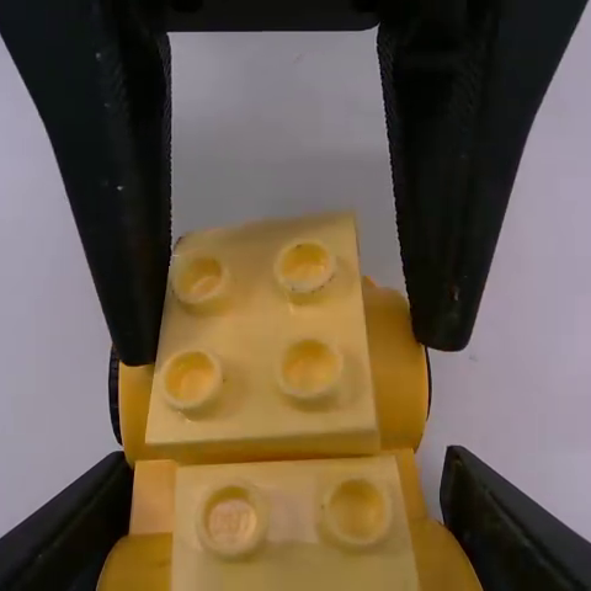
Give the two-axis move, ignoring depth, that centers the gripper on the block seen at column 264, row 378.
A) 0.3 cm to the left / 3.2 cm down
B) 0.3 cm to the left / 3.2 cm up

B)

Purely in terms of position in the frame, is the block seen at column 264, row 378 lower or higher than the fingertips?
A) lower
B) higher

B)

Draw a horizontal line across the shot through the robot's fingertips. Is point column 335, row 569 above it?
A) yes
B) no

B)

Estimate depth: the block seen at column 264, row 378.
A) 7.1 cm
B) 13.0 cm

A)

